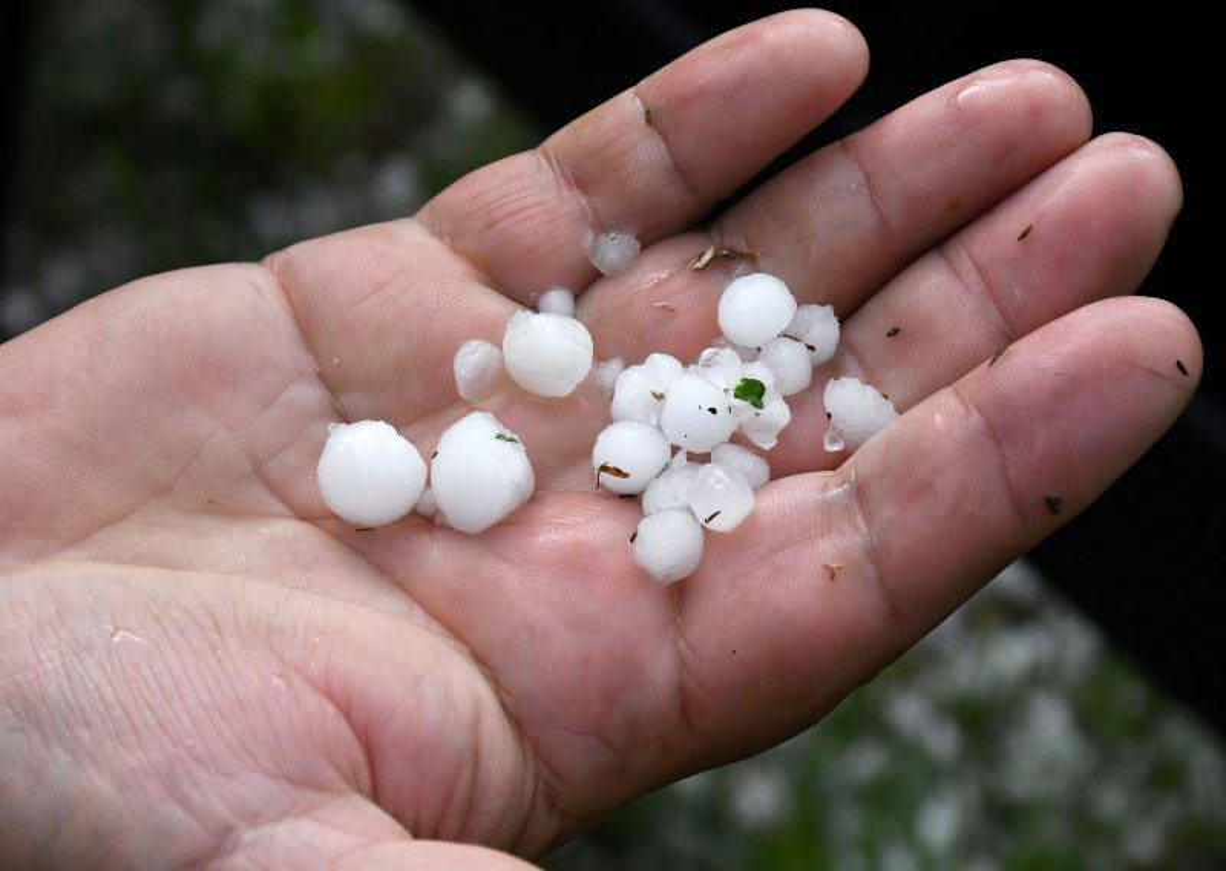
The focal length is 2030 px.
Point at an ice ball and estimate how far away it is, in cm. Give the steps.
Position in the image: (480, 473)
Edges: (474, 532), (485, 411)
Size in pixels = sqrt((485 - 474)^2 + (532 - 411)^2) = 121 px
Real size ≈ 1.6 cm
Depth = focal length * real size / size in pixels = 2030 * 1.6 / 121 = 26.8 cm
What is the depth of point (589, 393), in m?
0.294
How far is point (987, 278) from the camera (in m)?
0.280
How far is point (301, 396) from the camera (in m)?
0.289
